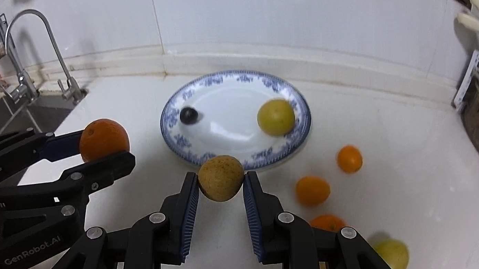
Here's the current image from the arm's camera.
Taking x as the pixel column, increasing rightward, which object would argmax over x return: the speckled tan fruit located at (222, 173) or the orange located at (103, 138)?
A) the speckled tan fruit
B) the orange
A)
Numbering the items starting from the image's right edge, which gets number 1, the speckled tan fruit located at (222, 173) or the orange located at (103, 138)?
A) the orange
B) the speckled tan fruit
B)
